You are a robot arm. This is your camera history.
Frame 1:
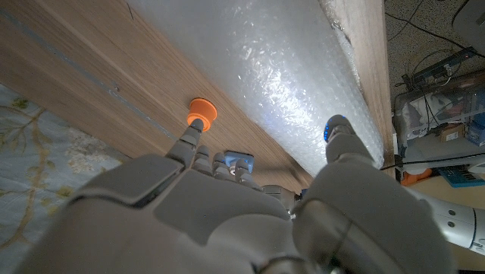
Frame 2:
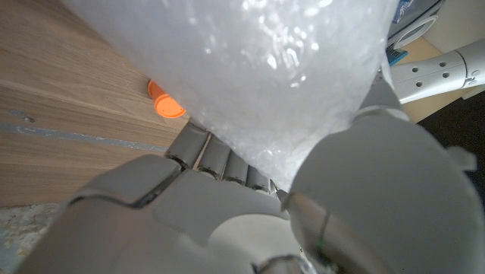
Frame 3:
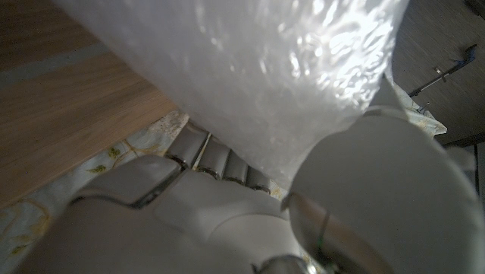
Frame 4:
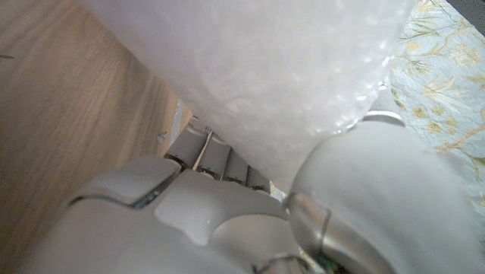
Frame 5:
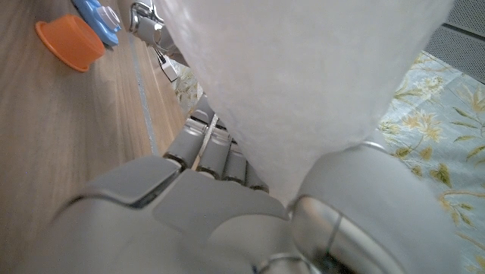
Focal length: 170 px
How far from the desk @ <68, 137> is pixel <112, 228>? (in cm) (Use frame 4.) About 17 cm.
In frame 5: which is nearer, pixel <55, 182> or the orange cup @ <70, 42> Pixel <55, 182> is in front.
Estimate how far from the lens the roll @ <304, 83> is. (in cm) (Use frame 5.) It's about 6 cm away.
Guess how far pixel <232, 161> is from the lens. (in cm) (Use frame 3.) It's about 10 cm away.
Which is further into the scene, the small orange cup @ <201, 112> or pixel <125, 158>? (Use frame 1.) The more distant is pixel <125, 158>.
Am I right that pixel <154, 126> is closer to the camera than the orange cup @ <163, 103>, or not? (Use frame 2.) no
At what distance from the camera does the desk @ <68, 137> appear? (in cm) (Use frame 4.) The depth is 15 cm.
